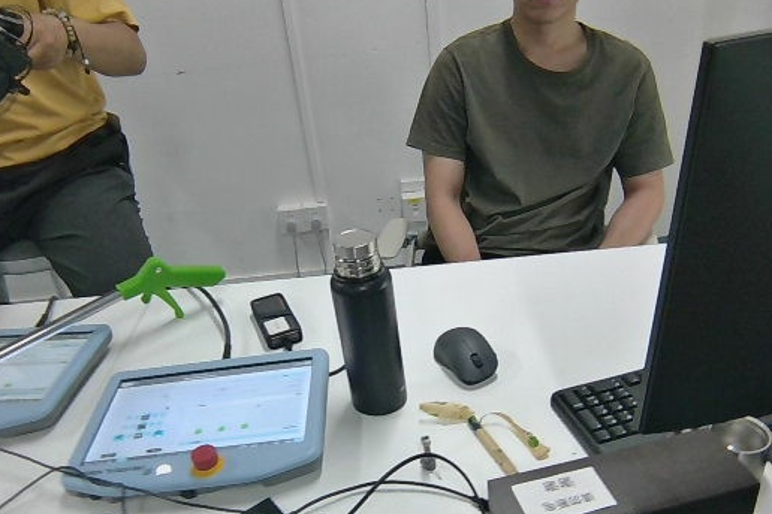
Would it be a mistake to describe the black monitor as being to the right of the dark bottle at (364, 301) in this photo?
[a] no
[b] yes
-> a
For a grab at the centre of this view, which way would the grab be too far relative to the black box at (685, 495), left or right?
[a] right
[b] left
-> b
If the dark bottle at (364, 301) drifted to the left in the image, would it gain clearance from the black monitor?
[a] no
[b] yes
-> b
